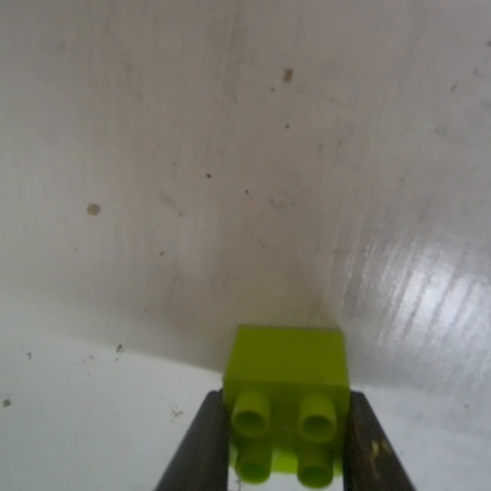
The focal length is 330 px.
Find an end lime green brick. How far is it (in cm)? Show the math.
Pixel: (285, 376)
Opposite edges: (224, 403), (348, 410)
Span in pixels = sqrt((348 - 224)^2 + (410 - 403)^2) = 124 px
True span: about 3.2 cm
Distance from the camera = focal length * true span / span in pixels = 330 * 3.2 / 124 = 8.5 cm
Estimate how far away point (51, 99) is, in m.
0.082
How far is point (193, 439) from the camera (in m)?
0.075
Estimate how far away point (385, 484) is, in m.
0.063
